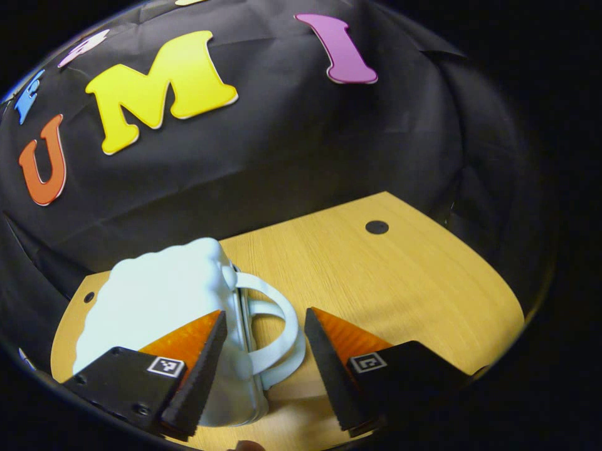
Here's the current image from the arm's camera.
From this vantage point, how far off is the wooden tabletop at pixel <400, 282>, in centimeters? 30.0
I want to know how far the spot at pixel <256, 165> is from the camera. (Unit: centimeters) 38.9
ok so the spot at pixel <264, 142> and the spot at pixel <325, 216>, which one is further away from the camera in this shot spot at pixel <325, 216>
